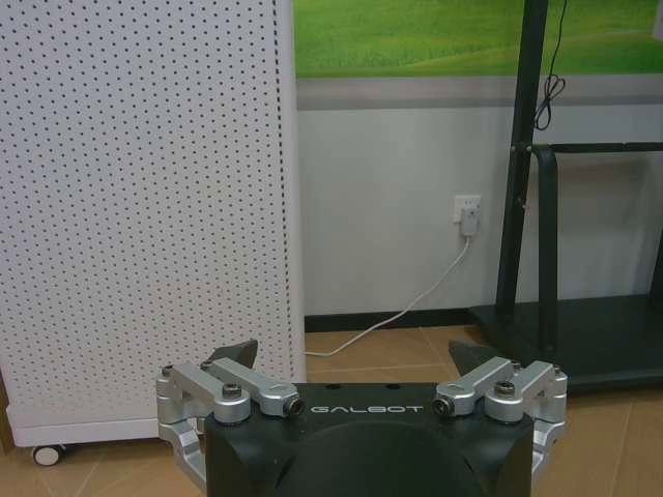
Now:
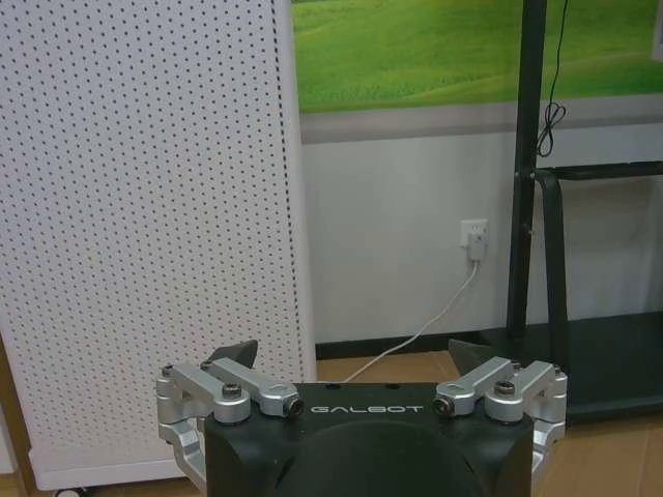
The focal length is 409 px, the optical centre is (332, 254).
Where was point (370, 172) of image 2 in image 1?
[365, 142]
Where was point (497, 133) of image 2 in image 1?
[494, 107]
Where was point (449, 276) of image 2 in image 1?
[440, 252]
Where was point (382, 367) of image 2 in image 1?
[370, 341]
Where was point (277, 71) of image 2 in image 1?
[273, 16]
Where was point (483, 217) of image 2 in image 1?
[476, 193]
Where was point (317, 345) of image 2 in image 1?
[306, 318]
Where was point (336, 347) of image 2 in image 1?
[324, 320]
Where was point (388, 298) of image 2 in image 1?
[379, 272]
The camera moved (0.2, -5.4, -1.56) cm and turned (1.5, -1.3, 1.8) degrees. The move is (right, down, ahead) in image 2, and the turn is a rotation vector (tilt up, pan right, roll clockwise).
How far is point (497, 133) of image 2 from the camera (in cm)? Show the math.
Match in image 1: (494, 107)
Lens distortion: small
Corrected for the turn = (494, 107) rotated by (-1.5, 1.3, -1.8) degrees = (499, 113)
Disparity in y = 113 - 133 = -20 px
Pixels from centre = 113 - 254 = -141 px
Depth = (focal length * move down - pixels from centre * move ahead) / disparity = (409 * (-5.4) - (-141) * (-1.56)) / (-20) = (-2208.6 - 219.96) / (-20) = -2428.56 / (-20) = 121.4 cm
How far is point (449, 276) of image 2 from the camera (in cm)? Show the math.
Match in image 1: (440, 252)
Lens distortion: small
Corrected for the turn = (440, 252) rotated by (-1.5, 1.3, -1.8) degrees = (450, 259)
Disparity in y = 259 - 276 = -17 px
Pixels from centre = 259 - 254 = 5 px
Depth = (focal length * move down - pixels from centre * move ahead) / disparity = (409 * (-5.4) - 5 * (-1.56)) / (-17) = (-2208.6 - (-7.8)) / (-17) = -2200.8 / (-17) = 129.5 cm
